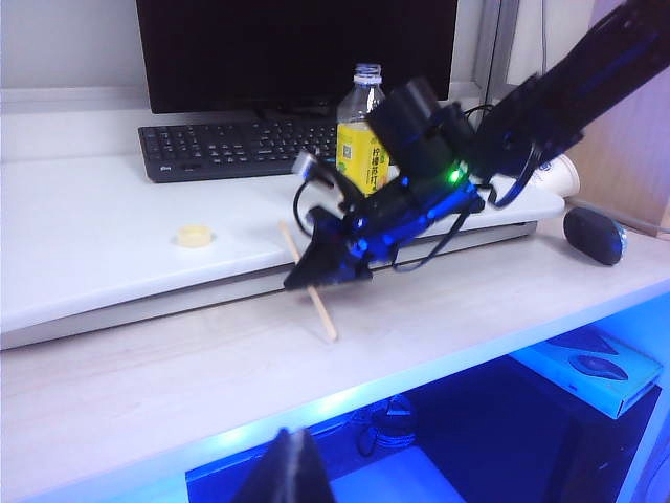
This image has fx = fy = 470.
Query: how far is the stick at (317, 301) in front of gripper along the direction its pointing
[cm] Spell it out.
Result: Thirty-five centimetres
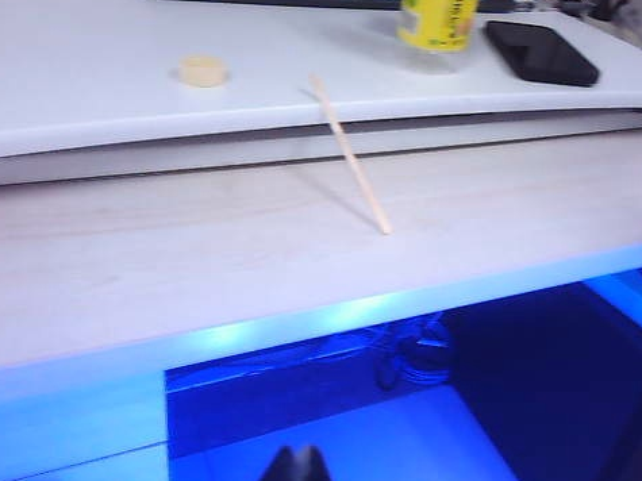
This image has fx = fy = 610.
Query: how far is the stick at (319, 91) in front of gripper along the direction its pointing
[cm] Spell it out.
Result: Forty-two centimetres
